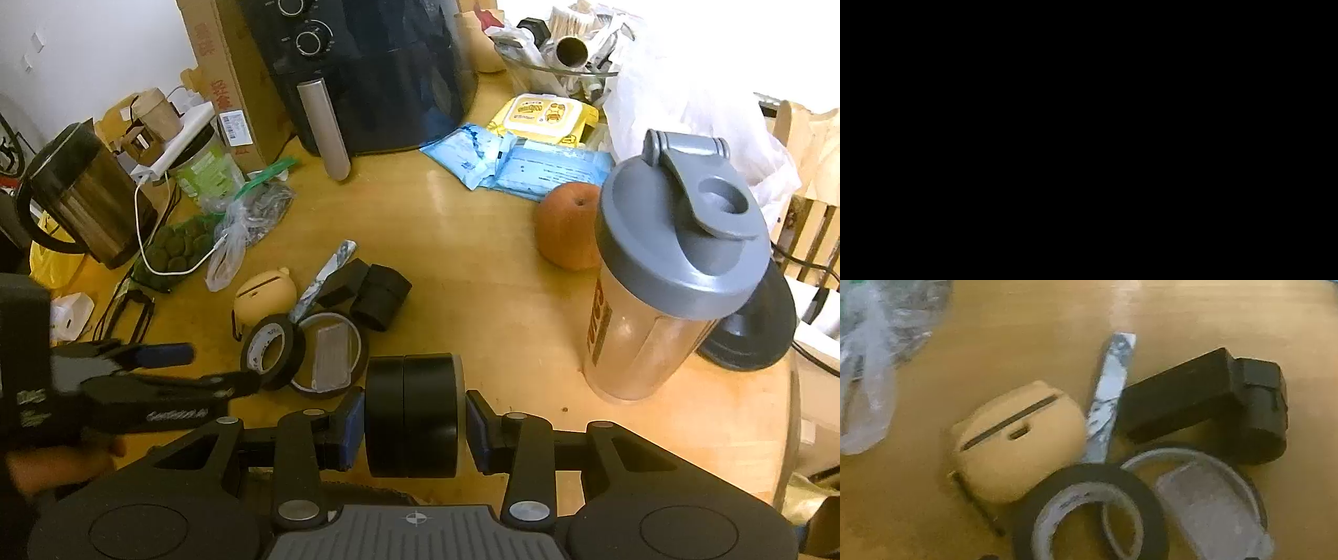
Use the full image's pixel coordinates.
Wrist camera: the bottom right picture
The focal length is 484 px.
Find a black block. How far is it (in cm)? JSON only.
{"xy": [1204, 403], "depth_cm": 24.2}
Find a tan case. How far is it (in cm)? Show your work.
Location: (1013, 445)
Edges: (960, 480), (1077, 402)
Apparent span = √((1077 - 960)² + (480 - 402)²) = 141 px
Real span ≈ 7.1 cm
Distance from the camera = focal length · real span / apparent span = 484 · 7.1 / 141 = 24.4 cm
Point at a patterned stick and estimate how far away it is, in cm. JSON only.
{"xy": [1109, 385], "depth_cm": 28.6}
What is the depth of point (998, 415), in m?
0.232
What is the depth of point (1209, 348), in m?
0.318
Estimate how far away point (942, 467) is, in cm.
26.3
